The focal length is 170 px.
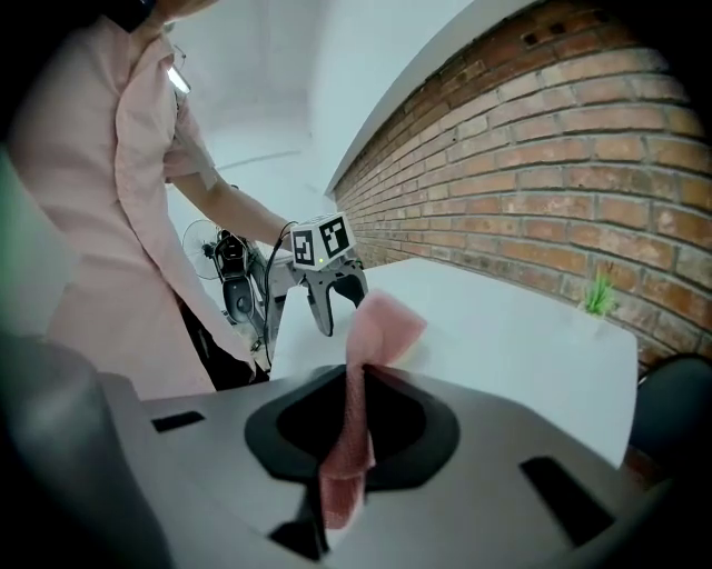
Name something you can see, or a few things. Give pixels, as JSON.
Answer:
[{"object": "pink cloth", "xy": [372, 332]}]

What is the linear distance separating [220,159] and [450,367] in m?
2.963

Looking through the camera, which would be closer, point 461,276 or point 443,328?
point 443,328

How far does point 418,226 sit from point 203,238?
2.518 meters

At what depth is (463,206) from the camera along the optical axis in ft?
1.526

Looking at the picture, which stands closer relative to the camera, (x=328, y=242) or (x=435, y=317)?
(x=328, y=242)

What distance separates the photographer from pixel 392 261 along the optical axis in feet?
3.442

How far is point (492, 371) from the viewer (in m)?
0.174

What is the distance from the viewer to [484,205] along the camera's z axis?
1.285 feet

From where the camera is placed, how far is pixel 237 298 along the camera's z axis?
1275 millimetres

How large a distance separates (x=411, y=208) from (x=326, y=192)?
162.9 centimetres

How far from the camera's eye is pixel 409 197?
2.333ft

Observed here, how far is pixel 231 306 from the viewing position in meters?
1.266

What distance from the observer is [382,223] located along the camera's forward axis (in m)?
1.053

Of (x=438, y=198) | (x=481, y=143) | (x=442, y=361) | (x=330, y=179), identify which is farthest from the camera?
(x=330, y=179)

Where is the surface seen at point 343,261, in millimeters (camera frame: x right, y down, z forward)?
(-24, -31, 276)

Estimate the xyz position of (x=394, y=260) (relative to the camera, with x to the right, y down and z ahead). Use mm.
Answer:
(228, -122, 1018)

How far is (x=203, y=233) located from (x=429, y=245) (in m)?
2.578
